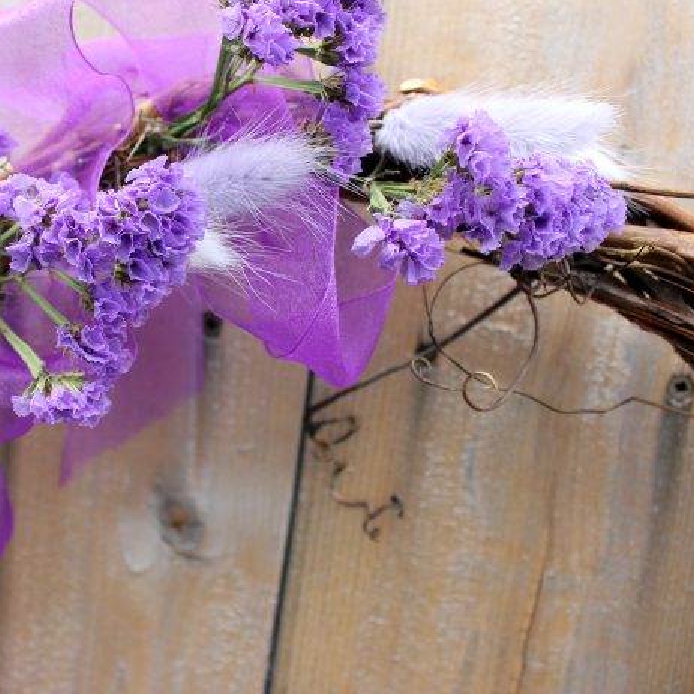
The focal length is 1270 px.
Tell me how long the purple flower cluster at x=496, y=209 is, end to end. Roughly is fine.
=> 0.08 meters
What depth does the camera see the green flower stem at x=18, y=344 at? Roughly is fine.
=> 0.38 meters
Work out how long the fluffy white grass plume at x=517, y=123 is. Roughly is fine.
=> 0.07 meters
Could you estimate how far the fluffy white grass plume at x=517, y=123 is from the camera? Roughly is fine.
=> 0.39 meters
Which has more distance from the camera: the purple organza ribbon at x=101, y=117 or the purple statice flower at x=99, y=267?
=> The purple organza ribbon
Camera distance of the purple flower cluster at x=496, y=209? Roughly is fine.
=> 0.35 meters
